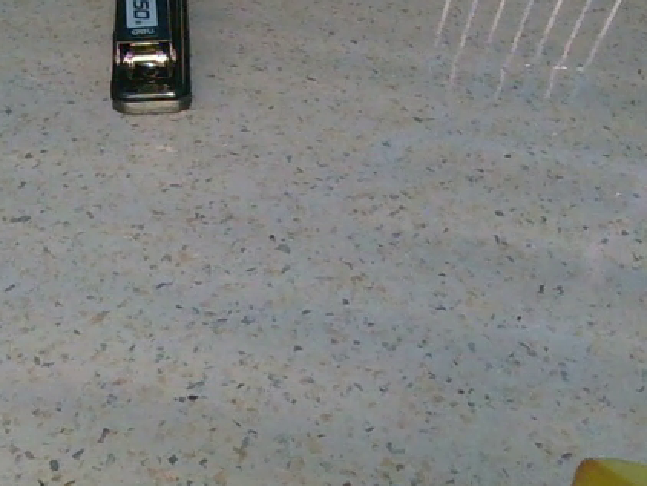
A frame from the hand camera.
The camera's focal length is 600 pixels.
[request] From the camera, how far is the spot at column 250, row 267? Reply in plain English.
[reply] The distance between the lens and the spot at column 250, row 267 is 21.7 cm.
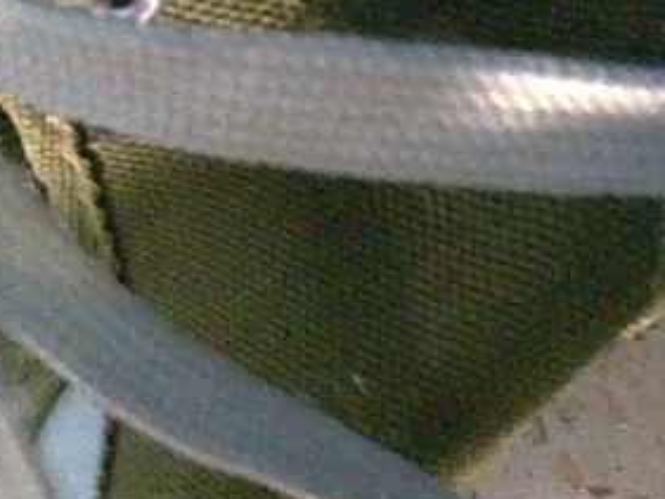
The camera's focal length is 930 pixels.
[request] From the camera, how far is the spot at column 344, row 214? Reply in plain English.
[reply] The distance between the lens and the spot at column 344, row 214 is 7.8 cm.
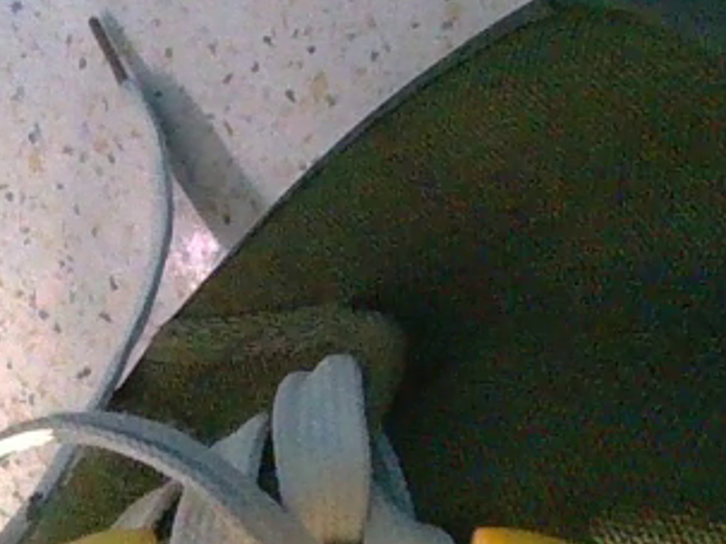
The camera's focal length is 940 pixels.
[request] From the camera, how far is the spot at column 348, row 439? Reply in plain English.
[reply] The distance between the lens and the spot at column 348, row 439 is 10.2 cm.
